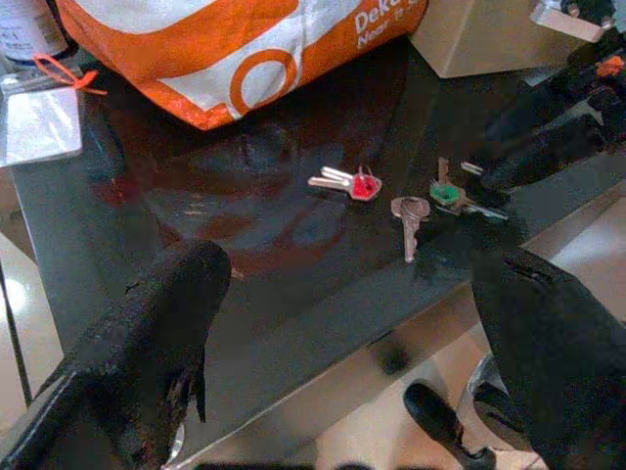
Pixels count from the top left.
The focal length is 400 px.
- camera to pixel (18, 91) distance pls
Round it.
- 13 inches
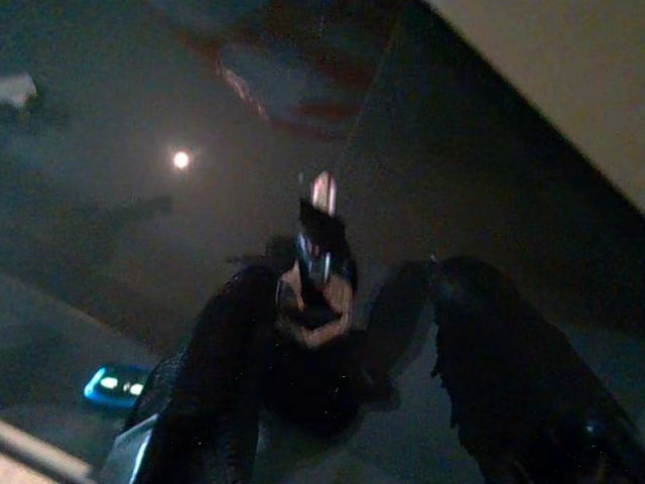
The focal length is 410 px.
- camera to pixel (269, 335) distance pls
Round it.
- 3 inches
